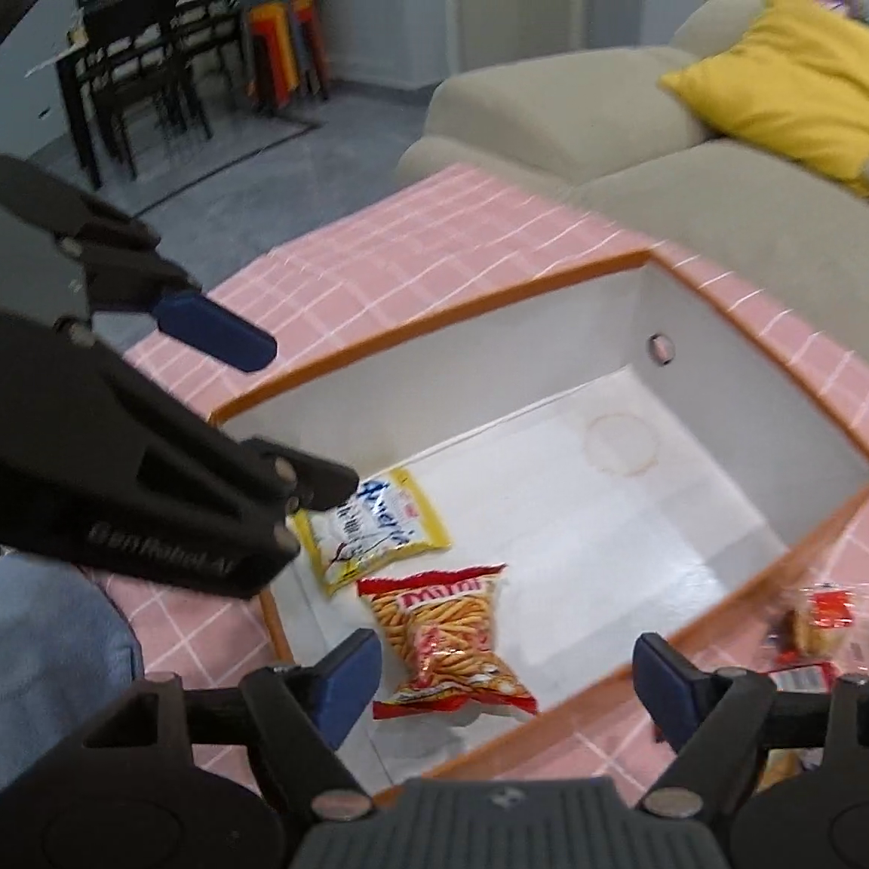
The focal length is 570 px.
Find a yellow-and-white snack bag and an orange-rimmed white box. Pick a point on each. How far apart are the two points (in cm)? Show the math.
Yellow-and-white snack bag: at (375, 536), depth ≈ 34.3 cm
Orange-rimmed white box: at (767, 393), depth ≈ 30.9 cm
Offset in the image plane ≈ 25.3 cm
Depth offset = 34.3 − 30.9 = 3.4 cm
Straight-line distance = √(offset in the image plane² + depth offset²) = √(25.3² + 3.4²) = 25.5 cm
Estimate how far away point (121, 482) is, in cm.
7.7
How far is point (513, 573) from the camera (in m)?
0.348
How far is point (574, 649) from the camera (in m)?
0.322
